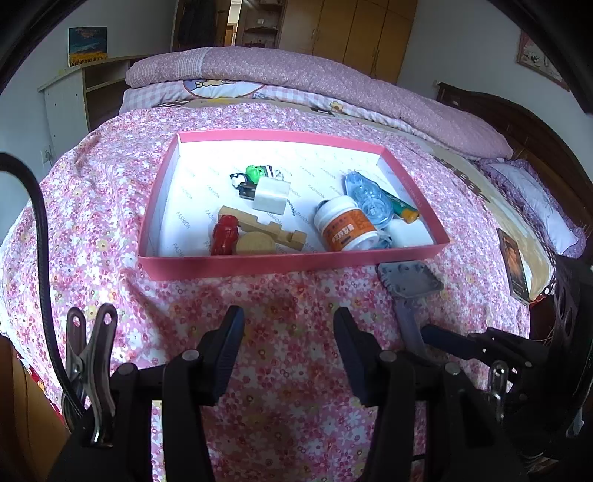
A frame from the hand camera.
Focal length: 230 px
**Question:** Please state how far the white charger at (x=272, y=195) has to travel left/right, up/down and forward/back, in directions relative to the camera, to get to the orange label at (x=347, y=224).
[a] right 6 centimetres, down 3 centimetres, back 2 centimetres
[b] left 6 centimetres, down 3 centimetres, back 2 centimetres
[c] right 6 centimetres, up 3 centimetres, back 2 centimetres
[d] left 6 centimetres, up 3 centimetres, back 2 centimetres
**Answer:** a

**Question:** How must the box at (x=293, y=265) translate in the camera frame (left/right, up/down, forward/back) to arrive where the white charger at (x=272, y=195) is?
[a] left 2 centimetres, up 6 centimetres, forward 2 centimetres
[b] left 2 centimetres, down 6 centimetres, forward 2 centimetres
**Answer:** a

